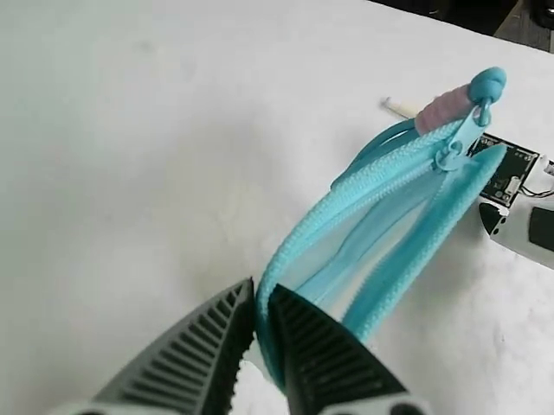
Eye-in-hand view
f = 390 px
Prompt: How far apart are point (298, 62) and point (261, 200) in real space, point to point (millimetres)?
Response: About 152 mm

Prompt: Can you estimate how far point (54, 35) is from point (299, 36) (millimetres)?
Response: About 250 mm

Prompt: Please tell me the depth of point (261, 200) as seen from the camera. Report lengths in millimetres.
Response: About 348 mm

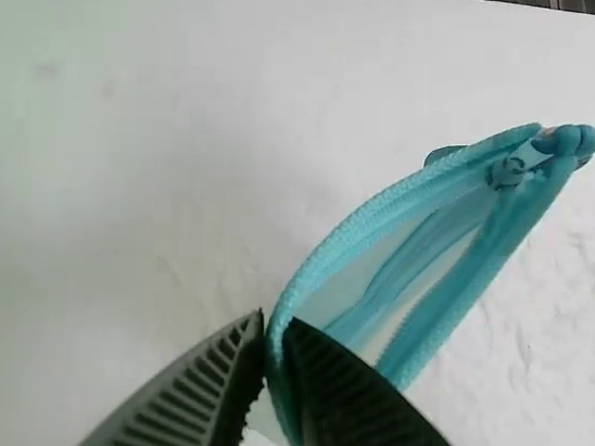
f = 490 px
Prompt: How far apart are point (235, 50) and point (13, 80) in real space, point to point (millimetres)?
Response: About 183 mm

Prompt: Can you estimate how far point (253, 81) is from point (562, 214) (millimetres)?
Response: About 261 mm

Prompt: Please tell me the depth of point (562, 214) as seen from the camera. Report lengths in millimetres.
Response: About 367 mm

